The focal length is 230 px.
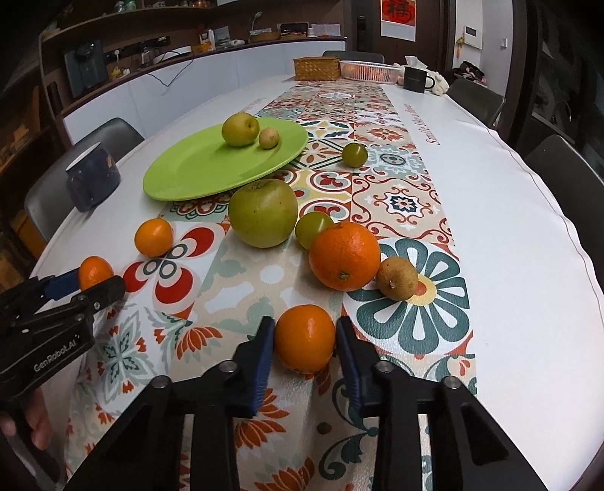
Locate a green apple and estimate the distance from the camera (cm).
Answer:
(263, 212), 14.2 cm

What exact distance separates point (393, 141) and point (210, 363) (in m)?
0.341

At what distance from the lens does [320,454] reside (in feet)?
0.288

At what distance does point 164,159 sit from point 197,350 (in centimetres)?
28.1

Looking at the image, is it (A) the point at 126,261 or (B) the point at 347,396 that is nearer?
(B) the point at 347,396

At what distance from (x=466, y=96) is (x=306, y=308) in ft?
3.107

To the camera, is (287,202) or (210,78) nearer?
(287,202)

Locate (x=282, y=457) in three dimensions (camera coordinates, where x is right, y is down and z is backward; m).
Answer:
(-0.012, 0.101, -0.087)

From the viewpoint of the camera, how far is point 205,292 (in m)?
0.152

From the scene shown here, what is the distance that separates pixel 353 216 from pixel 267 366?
139mm

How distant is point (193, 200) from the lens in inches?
8.71

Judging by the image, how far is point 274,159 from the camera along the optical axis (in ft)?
0.753

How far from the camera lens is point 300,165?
0.247m

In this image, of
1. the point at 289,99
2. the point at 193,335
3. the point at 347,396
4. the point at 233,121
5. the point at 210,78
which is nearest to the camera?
the point at 347,396

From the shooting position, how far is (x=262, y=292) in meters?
0.150

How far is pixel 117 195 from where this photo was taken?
0.263 metres

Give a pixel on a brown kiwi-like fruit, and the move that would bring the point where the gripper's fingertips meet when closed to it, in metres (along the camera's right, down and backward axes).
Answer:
(398, 278), offset (0.052, -0.026, 0.004)

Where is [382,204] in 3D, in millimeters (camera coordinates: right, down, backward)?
(69, -50, -199)

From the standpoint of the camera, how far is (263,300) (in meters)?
0.146

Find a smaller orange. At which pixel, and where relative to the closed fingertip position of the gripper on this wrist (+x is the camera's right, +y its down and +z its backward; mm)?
(305, 338), offset (-1, -1, 26)
